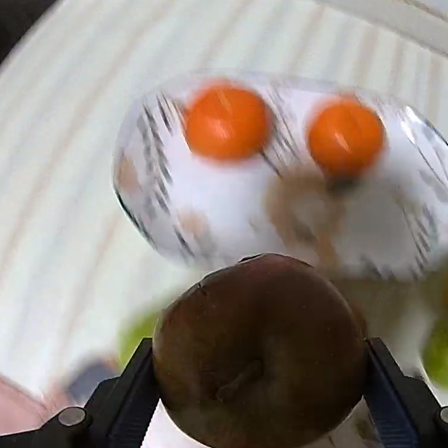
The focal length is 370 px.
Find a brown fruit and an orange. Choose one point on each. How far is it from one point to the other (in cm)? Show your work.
Brown fruit: pixel (258, 351), depth ≈ 8.9 cm
Orange: pixel (228, 120), depth ≈ 24.3 cm
Offset across the image ≈ 11.6 cm
Depth offset = 24.3 - 8.9 = 15.4 cm
Total distance = √(offset across the image² + depth offset²) = √(11.6² + 15.4²) = 19.3 cm
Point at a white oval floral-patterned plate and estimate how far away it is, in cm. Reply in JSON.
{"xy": [202, 211], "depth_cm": 27.1}
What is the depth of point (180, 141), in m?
0.284
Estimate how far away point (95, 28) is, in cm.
31.9
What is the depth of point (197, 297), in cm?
9.7
